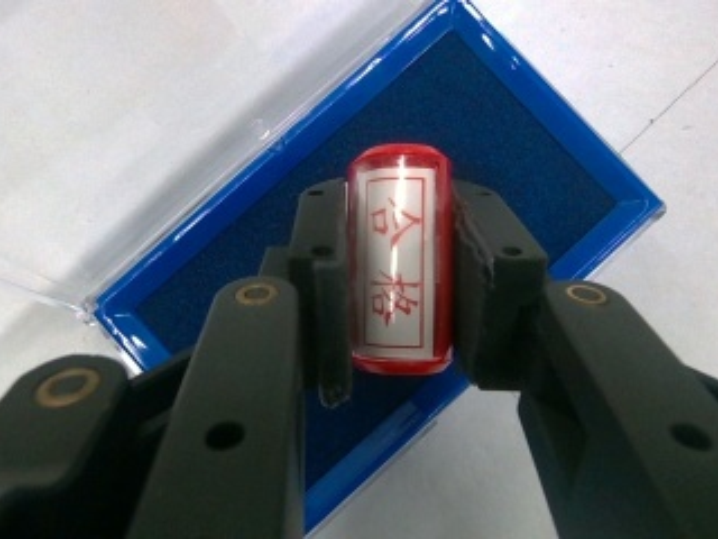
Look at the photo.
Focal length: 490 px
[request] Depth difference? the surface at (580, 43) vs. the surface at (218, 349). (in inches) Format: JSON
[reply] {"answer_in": 3.2}
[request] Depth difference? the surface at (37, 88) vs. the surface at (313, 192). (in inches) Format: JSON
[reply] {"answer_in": 1.5}
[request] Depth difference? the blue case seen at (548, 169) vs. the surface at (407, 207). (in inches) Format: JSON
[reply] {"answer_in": 1.2}
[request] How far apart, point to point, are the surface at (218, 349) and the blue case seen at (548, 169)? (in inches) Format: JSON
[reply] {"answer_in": 4.0}
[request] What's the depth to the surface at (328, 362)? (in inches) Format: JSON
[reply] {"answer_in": 3.5}
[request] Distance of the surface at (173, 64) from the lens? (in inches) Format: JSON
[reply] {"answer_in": 5.8}
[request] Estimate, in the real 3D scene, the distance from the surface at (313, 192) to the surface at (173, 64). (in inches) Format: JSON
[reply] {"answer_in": 3.0}
